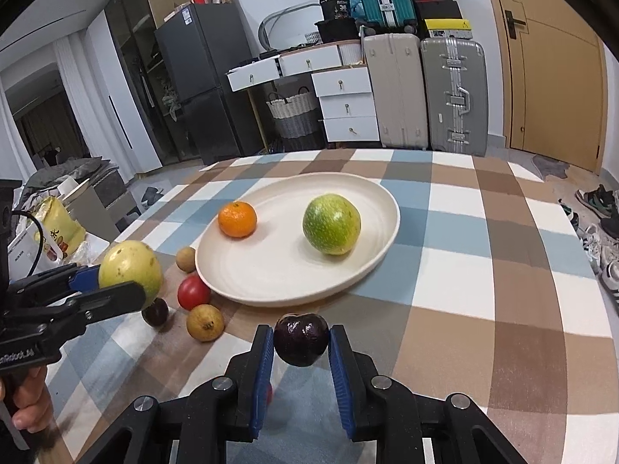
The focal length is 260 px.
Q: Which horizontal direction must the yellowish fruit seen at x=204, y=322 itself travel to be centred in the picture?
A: Right.
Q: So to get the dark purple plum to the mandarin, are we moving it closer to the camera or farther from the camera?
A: Farther.
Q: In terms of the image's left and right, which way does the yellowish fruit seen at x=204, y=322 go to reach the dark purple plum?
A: Right.
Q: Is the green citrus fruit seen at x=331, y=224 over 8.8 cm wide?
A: No.
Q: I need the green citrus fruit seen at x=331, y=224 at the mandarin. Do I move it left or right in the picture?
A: Left.
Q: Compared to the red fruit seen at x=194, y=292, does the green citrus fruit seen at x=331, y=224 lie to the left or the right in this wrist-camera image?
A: Right.
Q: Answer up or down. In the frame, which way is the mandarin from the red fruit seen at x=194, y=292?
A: Up.
